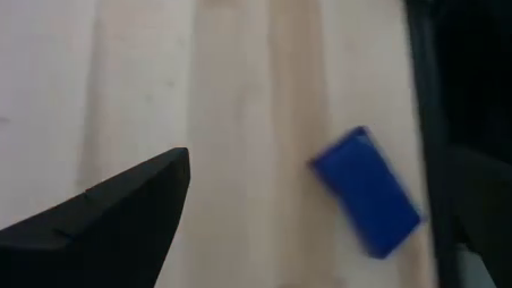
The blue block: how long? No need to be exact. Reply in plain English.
It's about 60 millimetres long.

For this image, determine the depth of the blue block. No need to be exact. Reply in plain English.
189 millimetres, roughly.

